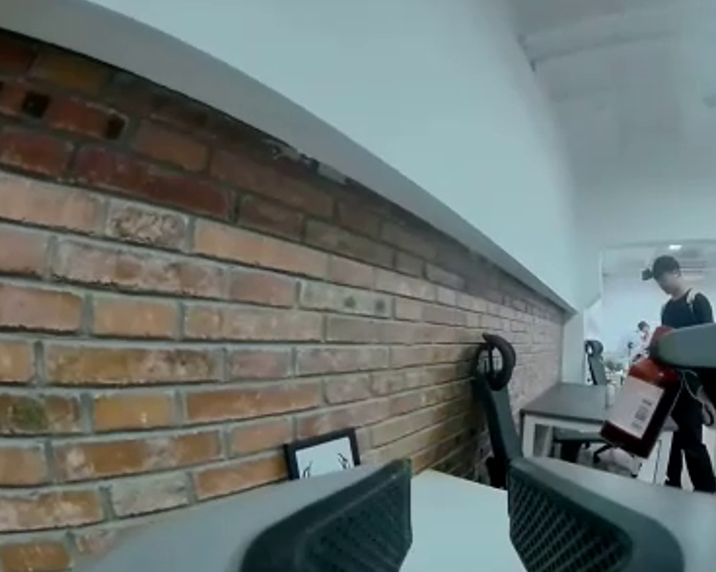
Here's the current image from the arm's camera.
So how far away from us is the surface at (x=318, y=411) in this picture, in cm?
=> 53.6cm
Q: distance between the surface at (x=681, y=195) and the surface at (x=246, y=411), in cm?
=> 353.9cm
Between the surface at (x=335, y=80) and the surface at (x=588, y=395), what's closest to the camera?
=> the surface at (x=335, y=80)
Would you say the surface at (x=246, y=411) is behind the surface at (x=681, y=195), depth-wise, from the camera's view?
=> no
